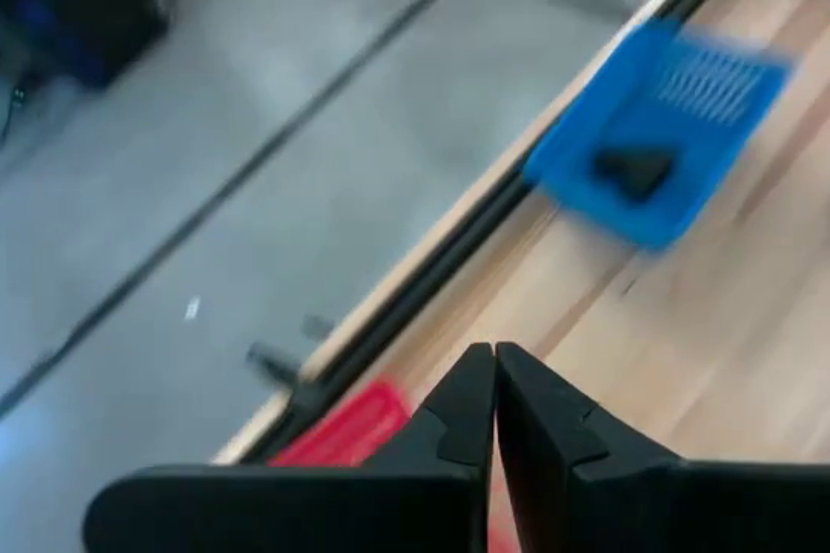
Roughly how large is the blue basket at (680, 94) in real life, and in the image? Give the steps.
Real size ~ 15.5 cm
Opposite edges: (590, 218), (720, 39)
Size in the image = sqrt((720 - 590)**2 + (218 - 39)**2) = 221 px
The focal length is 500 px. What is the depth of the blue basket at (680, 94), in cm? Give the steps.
Distance from the camera = focal length * real size / size in the image = 500 * 15.5 / 221 = 35.1 cm
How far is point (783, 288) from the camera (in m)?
0.320
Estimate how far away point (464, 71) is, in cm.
169.4
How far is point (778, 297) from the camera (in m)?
0.319
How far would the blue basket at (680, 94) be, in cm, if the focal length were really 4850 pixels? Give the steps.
Distance from the camera = focal length * real size / size in the image = 4850 * 15.5 / 221 = 340.2 cm
